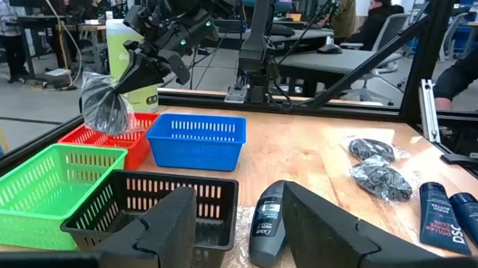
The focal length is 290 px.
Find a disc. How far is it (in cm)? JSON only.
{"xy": [107, 106], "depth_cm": 45.1}
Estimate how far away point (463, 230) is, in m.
0.342
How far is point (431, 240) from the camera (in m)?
0.325
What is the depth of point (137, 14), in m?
0.447
